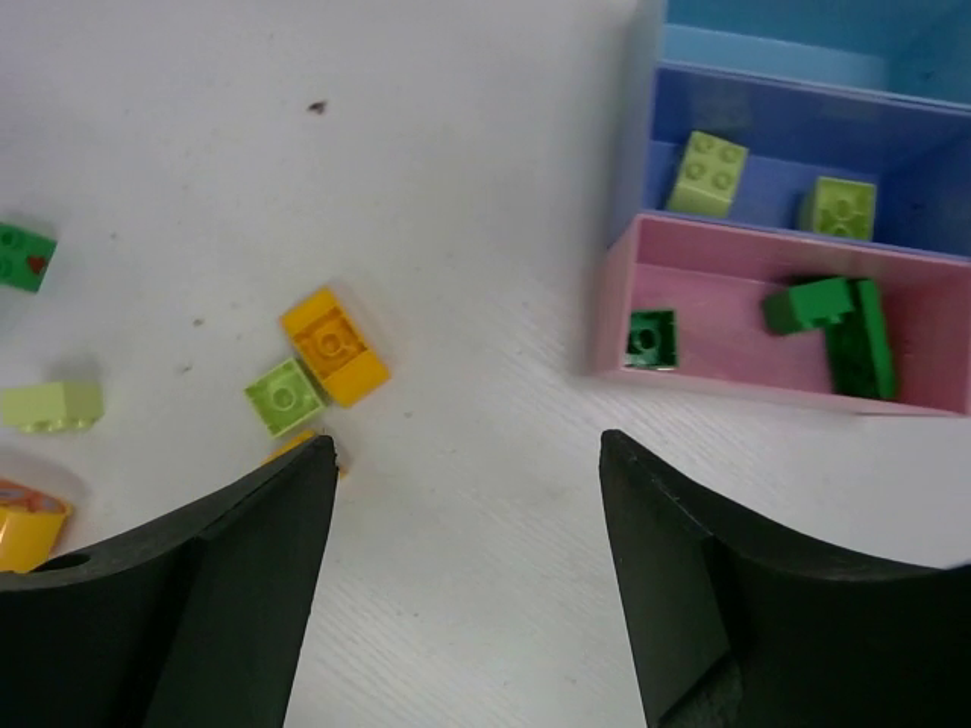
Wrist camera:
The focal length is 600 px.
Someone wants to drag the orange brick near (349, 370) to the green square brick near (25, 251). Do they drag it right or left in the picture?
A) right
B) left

B) left

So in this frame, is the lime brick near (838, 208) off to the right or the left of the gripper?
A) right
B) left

A) right

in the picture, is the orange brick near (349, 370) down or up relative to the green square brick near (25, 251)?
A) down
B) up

A) down

